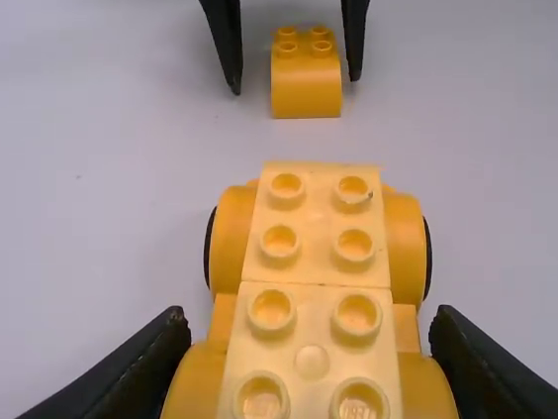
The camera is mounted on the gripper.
**Planning a pinch grasp: is the yellow block at x=306, y=87 narrower than the 0.01 m finger gap?**
no

**If I'm looking through this camera, how far away is the car at x=319, y=236 in m?**
0.087

**depth of the yellow block at x=306, y=87
[m]**
0.174

**Can you measure the yellow block at x=306, y=87 to the car at x=319, y=236 in m?**
0.103

